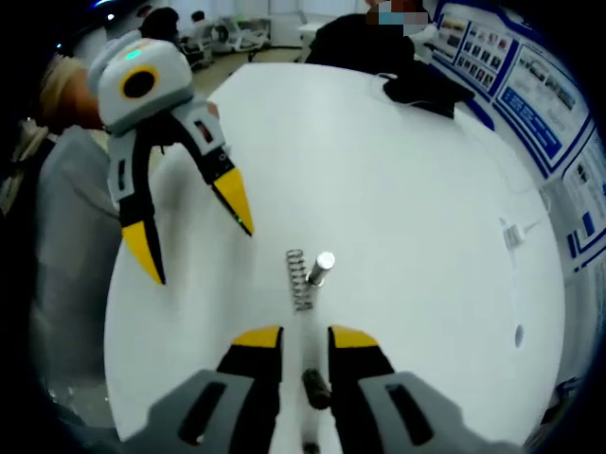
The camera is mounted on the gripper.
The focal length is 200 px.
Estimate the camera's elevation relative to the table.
17.2 cm
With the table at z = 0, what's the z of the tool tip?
3.3 cm
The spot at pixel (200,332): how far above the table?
0.0 cm
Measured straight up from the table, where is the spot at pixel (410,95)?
2.7 cm
